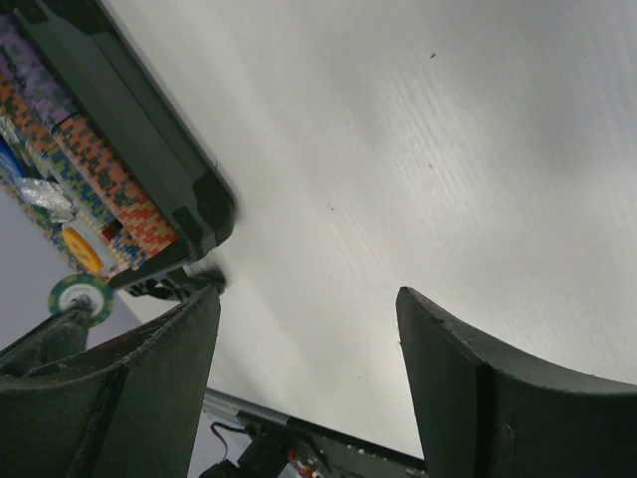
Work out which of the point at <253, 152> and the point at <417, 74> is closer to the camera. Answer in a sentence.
Measured from the camera, the closer of the point at <253, 152> and the point at <417, 74> is the point at <417, 74>.
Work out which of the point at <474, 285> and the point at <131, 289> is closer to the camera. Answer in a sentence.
Measured from the camera, the closer of the point at <474, 285> and the point at <131, 289> is the point at <474, 285>.
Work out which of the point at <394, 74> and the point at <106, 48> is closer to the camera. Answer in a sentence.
Measured from the camera, the closer of the point at <394, 74> and the point at <106, 48> is the point at <394, 74>.
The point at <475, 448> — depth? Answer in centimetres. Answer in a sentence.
In camera coordinates, the point at <475, 448> has a depth of 7.8 cm.
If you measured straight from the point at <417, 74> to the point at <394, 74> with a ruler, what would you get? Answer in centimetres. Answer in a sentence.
The point at <394, 74> lies at a distance from the point at <417, 74> of about 1.1 cm.
